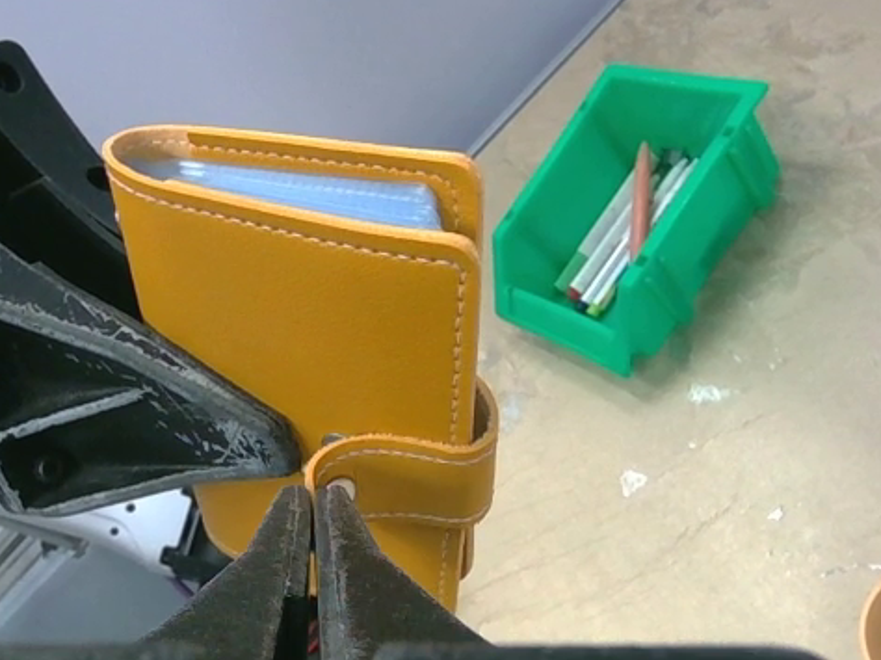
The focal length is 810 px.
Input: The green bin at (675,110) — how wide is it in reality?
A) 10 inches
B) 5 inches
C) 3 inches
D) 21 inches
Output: B
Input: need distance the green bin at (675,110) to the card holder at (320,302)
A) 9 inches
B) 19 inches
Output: B
